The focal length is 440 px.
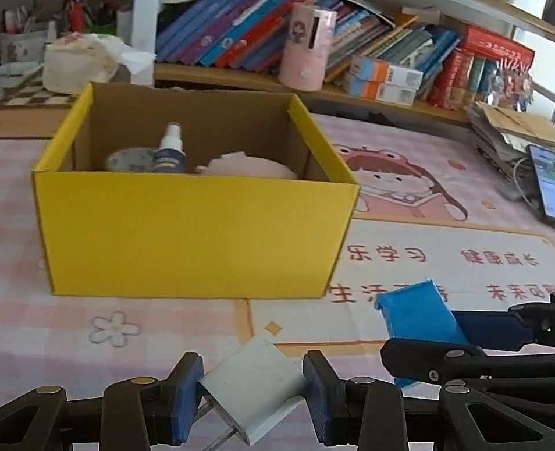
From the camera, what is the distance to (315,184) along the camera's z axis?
0.314 metres

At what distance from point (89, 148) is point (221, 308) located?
248 millimetres

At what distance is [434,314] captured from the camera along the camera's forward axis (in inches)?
8.00

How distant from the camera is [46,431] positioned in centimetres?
6.8

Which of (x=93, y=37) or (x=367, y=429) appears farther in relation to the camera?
(x=93, y=37)

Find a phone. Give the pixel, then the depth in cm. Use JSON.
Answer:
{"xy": [552, 187], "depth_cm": 66.2}

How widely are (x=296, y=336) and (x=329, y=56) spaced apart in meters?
0.677

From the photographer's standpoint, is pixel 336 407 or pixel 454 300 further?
pixel 454 300

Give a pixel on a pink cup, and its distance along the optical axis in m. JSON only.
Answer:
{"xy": [308, 45], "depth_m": 0.743}

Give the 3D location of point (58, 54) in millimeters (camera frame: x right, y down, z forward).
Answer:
(-312, -253, 538)

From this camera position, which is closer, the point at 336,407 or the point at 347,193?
the point at 336,407

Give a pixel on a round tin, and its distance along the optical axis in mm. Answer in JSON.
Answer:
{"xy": [130, 159], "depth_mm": 465}

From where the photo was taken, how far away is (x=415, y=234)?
0.517 m

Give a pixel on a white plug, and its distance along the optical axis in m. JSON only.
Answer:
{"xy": [255, 388], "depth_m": 0.126}

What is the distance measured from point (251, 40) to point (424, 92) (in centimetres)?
41.1

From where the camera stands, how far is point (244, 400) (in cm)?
12.3

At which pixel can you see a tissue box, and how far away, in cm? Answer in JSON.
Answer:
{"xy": [81, 65], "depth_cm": 55.1}

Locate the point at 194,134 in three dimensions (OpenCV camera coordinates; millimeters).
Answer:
(-95, -107, 490)

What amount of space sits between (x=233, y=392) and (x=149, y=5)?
2.394 feet

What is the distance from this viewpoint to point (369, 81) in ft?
2.702

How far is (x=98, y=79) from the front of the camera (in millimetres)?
574

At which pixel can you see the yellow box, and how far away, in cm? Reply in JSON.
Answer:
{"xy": [191, 228], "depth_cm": 31.5}

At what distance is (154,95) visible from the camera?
0.456 meters
